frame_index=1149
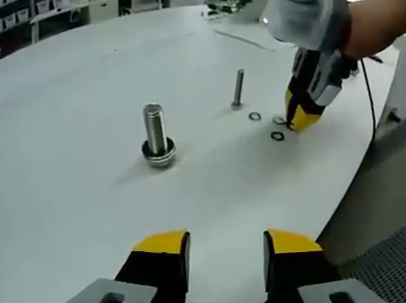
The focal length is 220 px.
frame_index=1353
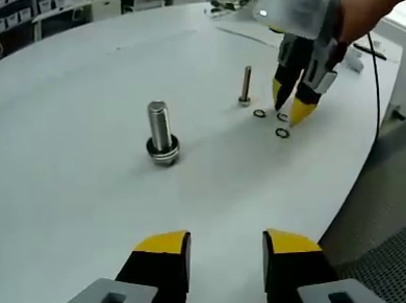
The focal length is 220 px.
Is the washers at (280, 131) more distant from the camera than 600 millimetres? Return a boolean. False
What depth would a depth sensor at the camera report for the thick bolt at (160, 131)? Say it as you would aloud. Two hundred twelve millimetres
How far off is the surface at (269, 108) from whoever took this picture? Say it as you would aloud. Three hundred nineteen millimetres
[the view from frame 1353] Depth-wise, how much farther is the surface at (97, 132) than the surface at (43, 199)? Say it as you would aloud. Seventy-nine millimetres
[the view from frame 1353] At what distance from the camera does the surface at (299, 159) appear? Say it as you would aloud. Two hundred forty-five millimetres
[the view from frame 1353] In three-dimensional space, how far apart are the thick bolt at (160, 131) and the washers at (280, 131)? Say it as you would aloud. One hundred sixty millimetres
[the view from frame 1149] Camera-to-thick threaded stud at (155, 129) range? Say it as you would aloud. Two hundred eight millimetres
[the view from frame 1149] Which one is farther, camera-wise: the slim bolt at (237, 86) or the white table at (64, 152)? The slim bolt
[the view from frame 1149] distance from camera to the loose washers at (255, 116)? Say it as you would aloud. Three hundred twelve millimetres
